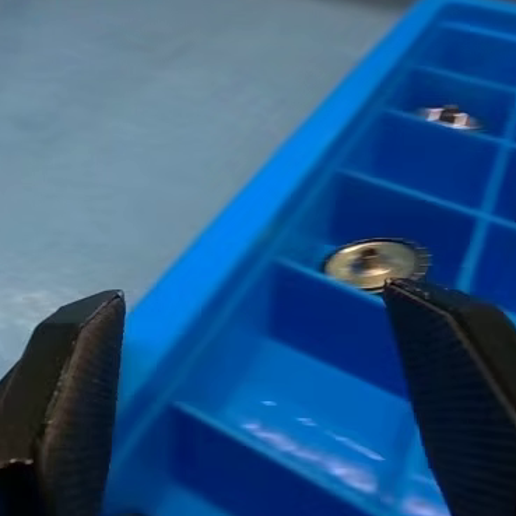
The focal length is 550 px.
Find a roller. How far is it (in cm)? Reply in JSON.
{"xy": [374, 263], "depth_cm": 16.6}
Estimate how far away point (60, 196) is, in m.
0.24
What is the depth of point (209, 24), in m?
0.41
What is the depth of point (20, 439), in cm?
6.3
